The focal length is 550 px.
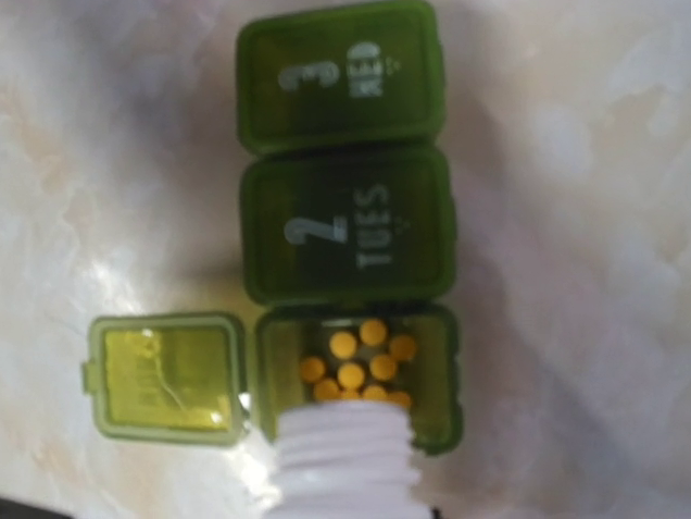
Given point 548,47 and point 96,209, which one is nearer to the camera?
point 548,47

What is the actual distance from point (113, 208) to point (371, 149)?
7.7 centimetres

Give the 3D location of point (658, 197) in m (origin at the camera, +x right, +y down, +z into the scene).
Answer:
(0.069, -0.014, 0.112)

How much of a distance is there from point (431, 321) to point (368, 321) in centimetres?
1.2

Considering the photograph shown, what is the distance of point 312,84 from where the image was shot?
103mm

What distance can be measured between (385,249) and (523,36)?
0.063m

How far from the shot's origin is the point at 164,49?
13.9 cm

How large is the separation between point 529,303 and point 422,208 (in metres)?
0.037

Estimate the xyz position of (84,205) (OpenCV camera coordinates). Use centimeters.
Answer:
(-7.1, -1.5, 14.3)

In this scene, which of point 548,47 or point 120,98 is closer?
point 548,47

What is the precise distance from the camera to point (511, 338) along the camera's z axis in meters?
0.118

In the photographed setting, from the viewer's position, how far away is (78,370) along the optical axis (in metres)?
0.141

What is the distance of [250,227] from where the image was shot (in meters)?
0.105

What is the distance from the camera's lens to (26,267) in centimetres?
14.6

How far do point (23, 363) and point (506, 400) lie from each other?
0.132m

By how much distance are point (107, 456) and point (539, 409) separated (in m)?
0.112

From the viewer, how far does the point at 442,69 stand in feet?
0.326

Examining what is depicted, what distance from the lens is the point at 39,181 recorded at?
0.481 ft

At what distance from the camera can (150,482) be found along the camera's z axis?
13.5 cm

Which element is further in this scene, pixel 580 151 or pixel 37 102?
pixel 37 102

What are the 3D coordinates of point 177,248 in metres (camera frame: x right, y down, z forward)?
(-0.042, -0.003, 0.136)
